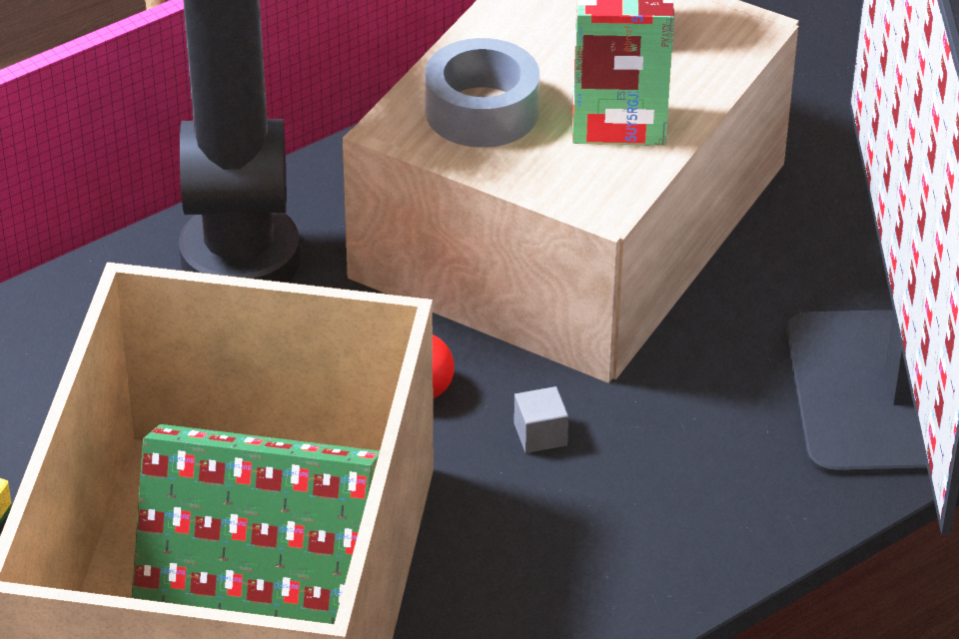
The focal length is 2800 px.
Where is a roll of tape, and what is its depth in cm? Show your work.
Position in the image: (481, 112)
Endpoints: (425, 92), (538, 92)
Size in the image = 538 - 425 = 113 px
Actual size ≈ 11.0 cm
Depth = focal length * actual size / size in the image = 2800 * 11.0 / 113 = 272.6 cm
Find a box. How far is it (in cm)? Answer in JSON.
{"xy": [248, 522], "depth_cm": 246.1}
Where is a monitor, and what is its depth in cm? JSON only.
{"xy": [921, 265], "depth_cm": 250.4}
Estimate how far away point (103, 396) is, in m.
2.546
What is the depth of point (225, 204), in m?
2.764
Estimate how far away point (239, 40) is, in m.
2.631
